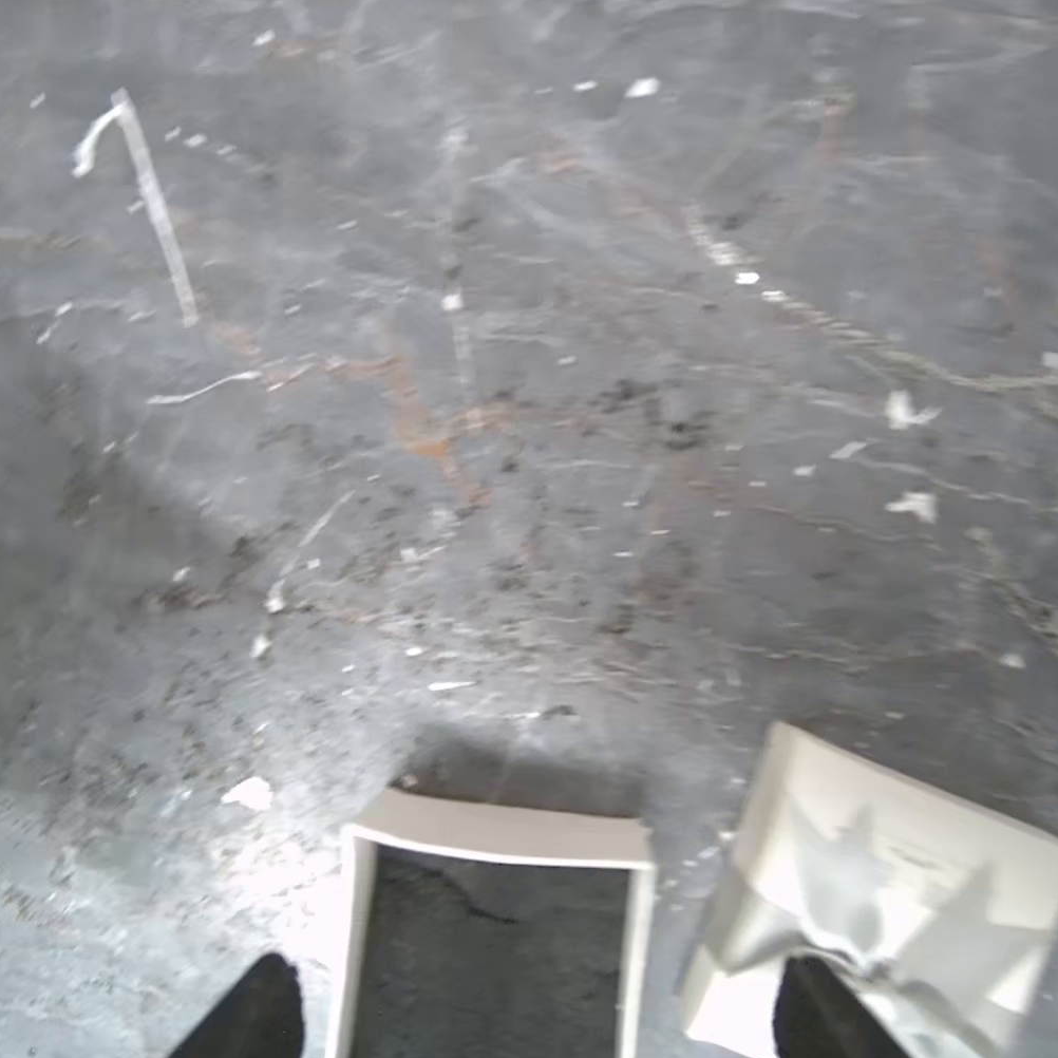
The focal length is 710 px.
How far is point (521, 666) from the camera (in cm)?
19.6
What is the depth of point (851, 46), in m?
0.198
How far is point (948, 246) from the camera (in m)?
0.195
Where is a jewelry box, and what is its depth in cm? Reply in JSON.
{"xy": [362, 968], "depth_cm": 19.4}
